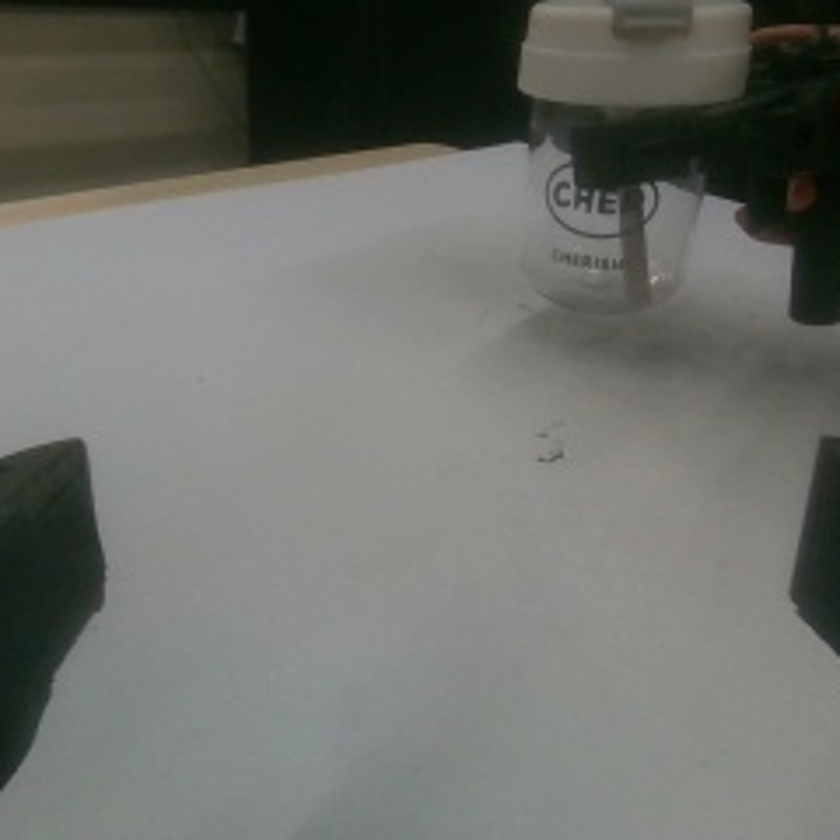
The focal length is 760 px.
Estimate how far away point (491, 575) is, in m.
0.212
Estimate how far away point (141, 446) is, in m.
0.249
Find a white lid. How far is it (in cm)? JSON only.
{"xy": [589, 64], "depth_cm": 26.7}
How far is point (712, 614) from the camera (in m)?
0.207
